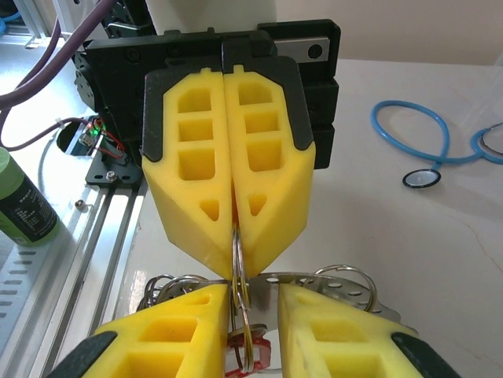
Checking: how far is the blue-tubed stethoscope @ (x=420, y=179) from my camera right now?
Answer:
~40.9 cm
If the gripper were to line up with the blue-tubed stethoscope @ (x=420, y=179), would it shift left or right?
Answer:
right
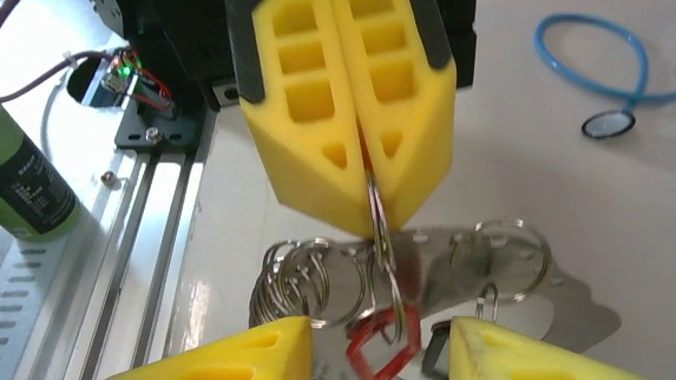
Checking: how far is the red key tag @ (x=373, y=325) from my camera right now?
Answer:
~10.3 cm
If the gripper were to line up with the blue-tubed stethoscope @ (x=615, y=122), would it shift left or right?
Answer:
right
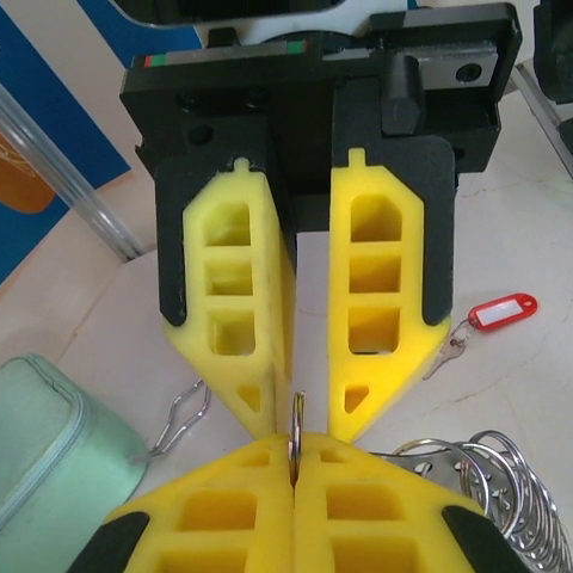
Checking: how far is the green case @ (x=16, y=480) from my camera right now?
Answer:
~34.9 cm
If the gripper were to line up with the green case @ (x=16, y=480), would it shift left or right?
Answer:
left
